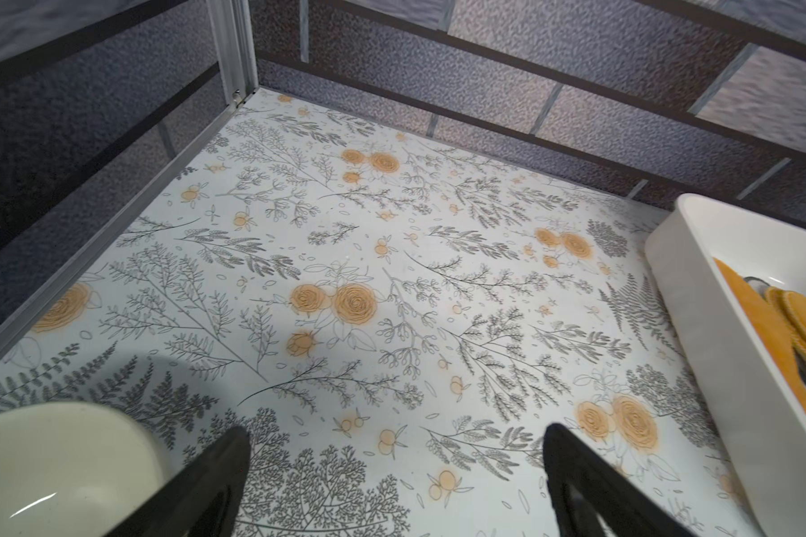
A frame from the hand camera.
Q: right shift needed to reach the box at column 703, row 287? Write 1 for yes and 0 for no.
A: 1
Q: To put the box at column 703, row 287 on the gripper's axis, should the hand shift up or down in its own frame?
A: You'd move down.
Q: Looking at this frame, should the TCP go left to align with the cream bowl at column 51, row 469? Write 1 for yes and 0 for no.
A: 1
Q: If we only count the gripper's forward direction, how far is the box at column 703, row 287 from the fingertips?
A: The box at column 703, row 287 is 0.191 metres ahead.
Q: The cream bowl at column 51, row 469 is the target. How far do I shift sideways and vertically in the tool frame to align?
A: Move 0.162 metres left and 0.057 metres down.
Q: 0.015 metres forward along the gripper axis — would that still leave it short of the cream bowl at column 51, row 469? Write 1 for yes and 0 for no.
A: 1
